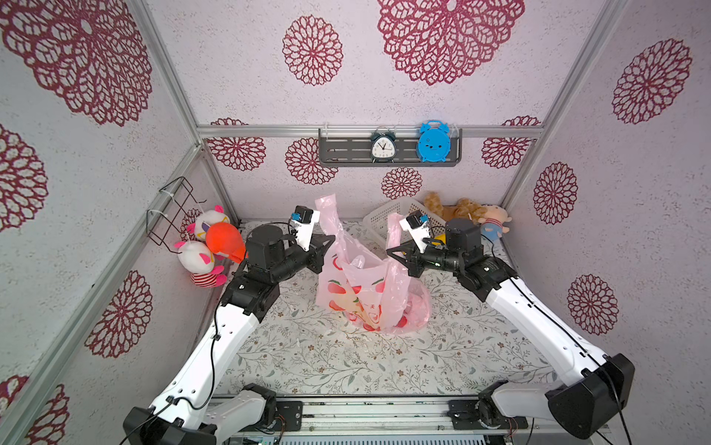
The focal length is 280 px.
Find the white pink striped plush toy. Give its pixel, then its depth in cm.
(195, 257), 83.9 cm
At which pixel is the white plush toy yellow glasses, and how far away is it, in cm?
(206, 218), 97.2 cm
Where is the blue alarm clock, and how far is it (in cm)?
(434, 141), 91.5 cm
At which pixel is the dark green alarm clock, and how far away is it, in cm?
(383, 148), 91.8 cm
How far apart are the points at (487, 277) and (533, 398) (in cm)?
25.4
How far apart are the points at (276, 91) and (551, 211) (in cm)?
100.0
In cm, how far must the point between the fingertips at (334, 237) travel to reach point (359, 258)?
8.5
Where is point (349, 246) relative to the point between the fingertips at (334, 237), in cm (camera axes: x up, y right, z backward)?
-2.1, 3.7, -7.4
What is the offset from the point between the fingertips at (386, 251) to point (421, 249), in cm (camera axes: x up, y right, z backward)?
0.5, 7.3, 7.1
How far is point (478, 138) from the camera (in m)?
0.99
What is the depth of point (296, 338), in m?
0.90
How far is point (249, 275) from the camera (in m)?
0.54
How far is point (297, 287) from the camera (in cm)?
102.3
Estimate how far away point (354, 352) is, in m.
0.87
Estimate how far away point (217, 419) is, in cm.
49.1
